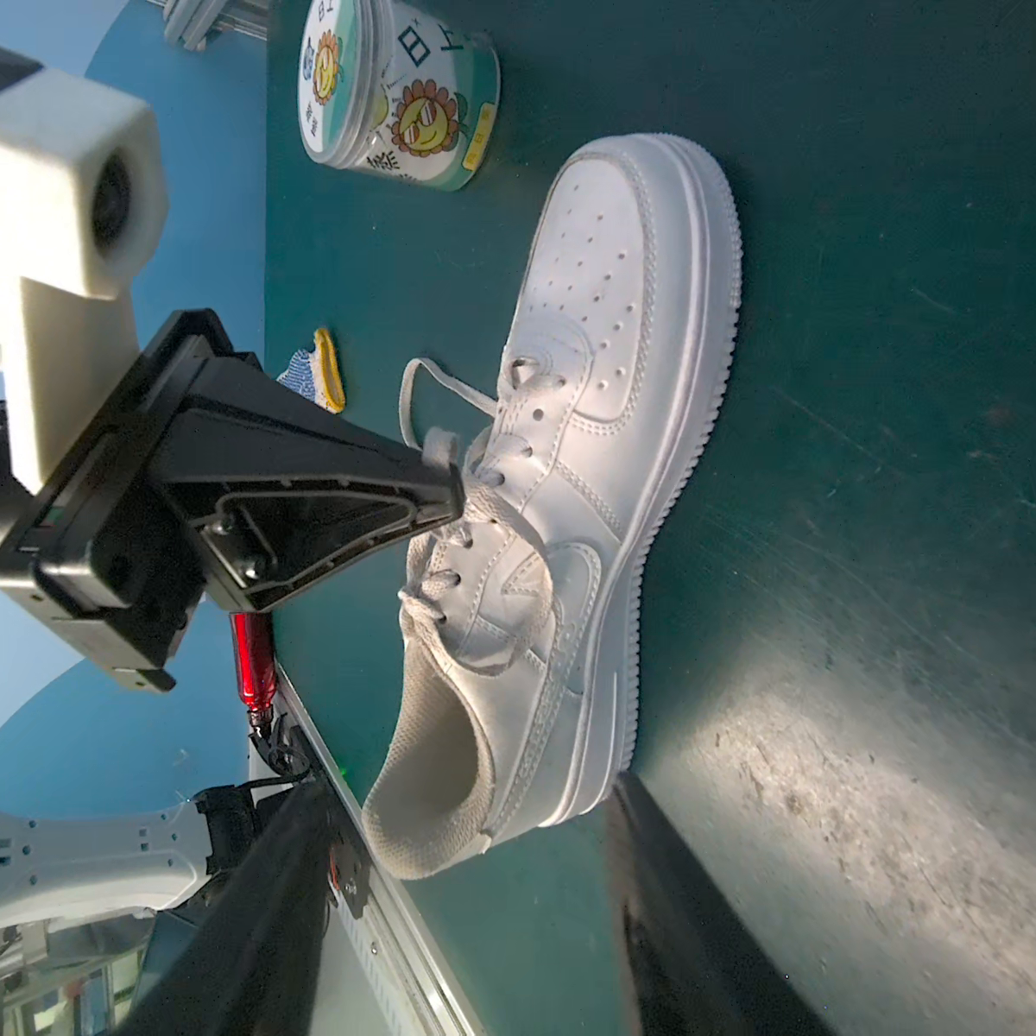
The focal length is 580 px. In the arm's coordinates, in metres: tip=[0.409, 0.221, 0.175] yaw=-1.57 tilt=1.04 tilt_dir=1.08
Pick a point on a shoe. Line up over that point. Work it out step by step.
Shoe: at (511, 749)
Where the gripper would land: (868, 626)
Gap right in the image ≈ -0.087 m
Gap up in the image ≈ -0.052 m
Image right, in the arm's axes = (cos(yaw), sin(yaw)) = (cos(-1.57), sin(-1.57)) = (0.001, -1.000)
Image up, in the arm's axes = (-sin(yaw), cos(yaw)) = (1.000, 0.001)
Move = gap right · image right + gap up · image up = -0.087 · (0.001, -1.000) + (-0.052) · (1.000, 0.001) = (-0.052, 0.087) m
New position = tip + move = (0.409, 0.221) + (-0.052, 0.087) = (0.357, 0.308) m
Distance to move = √((-0.052)² + 0.087²) = 0.101 m
Lined up before the move (within 0.02 m)? 0.101 ≥ 0.02, so no
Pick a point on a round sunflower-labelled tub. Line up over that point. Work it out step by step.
Round sunflower-labelled tub: at (401, 80)
Where the gripper would land: (868, 626)
Gap right in the image ≈ -0.180 m
Gap up in the image ≈ 0.221 m
Image right, in the arm's axes = (cos(yaw), sin(yaw)) = (cos(-1.57), sin(-1.57)) = (0.001, -1.000)
Image up, in the arm's axes = (-sin(yaw), cos(yaw)) = (1.000, 0.001)
Move = gap right · image right + gap up · image up = -0.180 · (0.001, -1.000) + 0.221 · (1.000, 0.001) = (0.221, 0.180) m
New position = tip + move = (0.409, 0.221) + (0.221, 0.180) = (0.630, 0.401) m
Distance to move = √(0.221² + 0.180²) = 0.285 m
Lined up before the move (within 0.02 m)? 0.285 ≥ 0.02, so no
